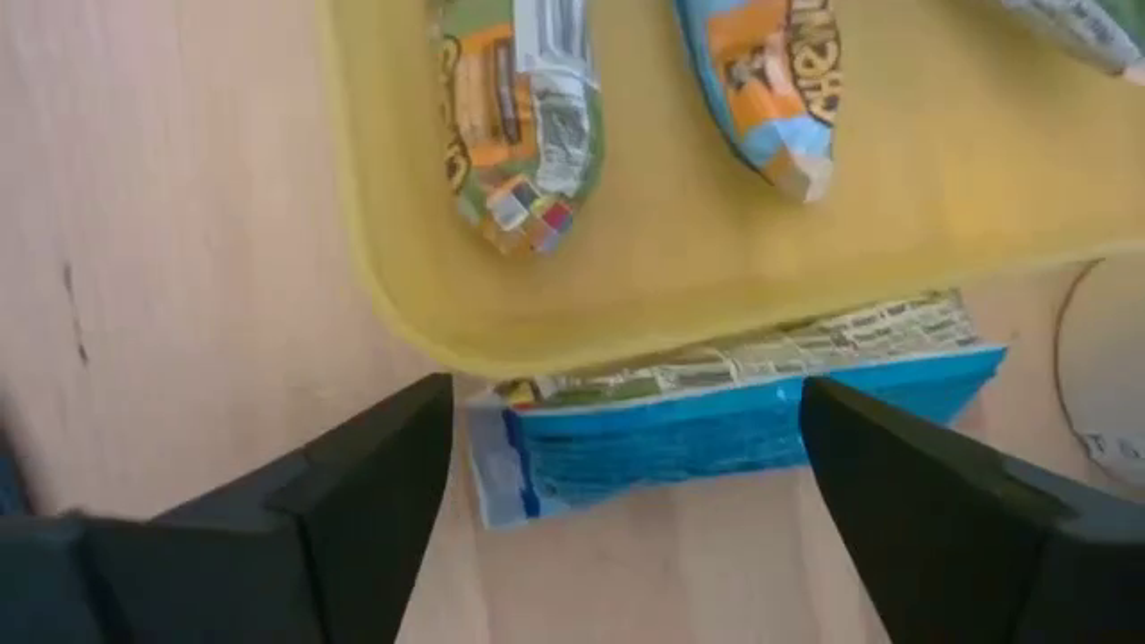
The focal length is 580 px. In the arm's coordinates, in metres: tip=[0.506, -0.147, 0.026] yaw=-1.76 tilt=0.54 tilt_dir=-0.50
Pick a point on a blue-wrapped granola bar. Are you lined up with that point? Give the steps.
Blue-wrapped granola bar: pixel (718, 439)
Where the gripper would land: (626, 416)
Error right in the picture: about 0.018 m
Error up in the picture: about -0.005 m
Picture right, in the arm's axes = (cos(yaw), sin(yaw)) = (cos(-1.76), sin(-1.76)) = (-0.188, -0.982)
Picture up, in the arm's axes = (-sin(yaw), cos(yaw)) = (0.982, -0.188)
Move = error right * picture right + error up * picture up = 0.018 * (-0.188, -0.982) + (-0.005) * (0.982, -0.188) = (-0.008, -0.017) m
Target = tip + move = (0.506, -0.147) + (-0.008, -0.017) = (0.498, -0.164) m
Distance to move = sqrt((-0.008)^2 + (-0.017)^2) = 0.019 m
Lined up (within 0.02 m)? 0.019 < 0.02, so yes
